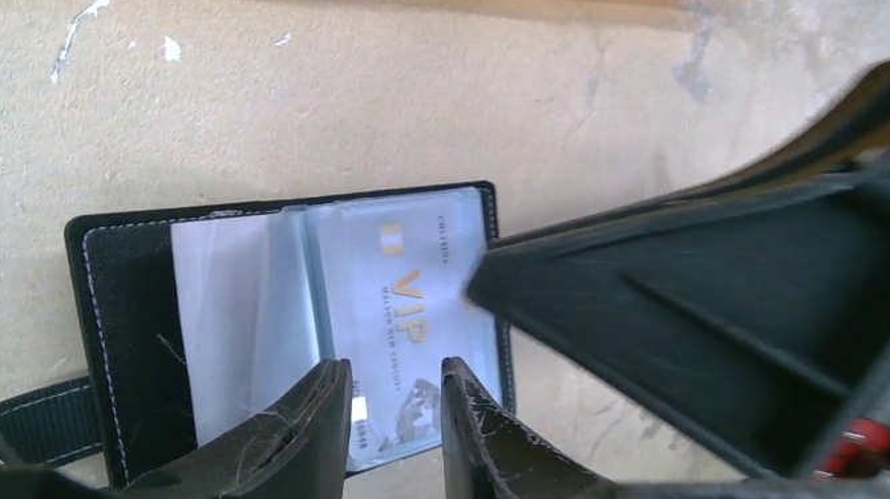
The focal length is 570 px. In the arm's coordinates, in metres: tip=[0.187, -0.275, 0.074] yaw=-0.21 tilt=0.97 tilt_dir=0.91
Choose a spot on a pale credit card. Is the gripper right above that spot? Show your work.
Pale credit card: at (404, 311)
Where the gripper would land: (319, 349)
Offset right in the picture ≈ 0.031 m
Offset up in the picture ≈ 0.012 m
Picture right, in the arm's axes = (cos(yaw), sin(yaw)) = (cos(-0.21), sin(-0.21)) = (0.978, -0.208)
Picture up, in the arm's axes = (-sin(yaw), cos(yaw)) = (0.208, 0.978)
Move = offset right × picture right + offset up × picture up = 0.031 × (0.978, -0.208) + 0.012 × (0.208, 0.978) = (0.033, 0.005) m
Goal = tip + move = (0.187, -0.275) + (0.033, 0.005) = (0.220, -0.270) m
Distance to move = √(0.033² + 0.005²) = 0.033 m
Lined up (within 0.02 m)? 0.033 ≥ 0.02, so no
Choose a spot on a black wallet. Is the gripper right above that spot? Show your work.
Black wallet: at (124, 324)
Where the gripper would land: (319, 349)
Offset right in the picture ≈ -0.059 m
Offset up in the picture ≈ 0.011 m
Picture right, in the arm's axes = (cos(yaw), sin(yaw)) = (cos(-0.21), sin(-0.21)) = (0.978, -0.208)
Picture up, in the arm's axes = (-sin(yaw), cos(yaw)) = (0.208, 0.978)
Move = offset right × picture right + offset up × picture up = -0.059 × (0.978, -0.208) + 0.011 × (0.208, 0.978) = (-0.055, 0.023) m
Goal = tip + move = (0.187, -0.275) + (-0.055, 0.023) = (0.132, -0.252) m
Distance to move = √((-0.055)² + 0.023²) = 0.060 m
Lined up (within 0.02 m)? 0.060 ≥ 0.02, so no
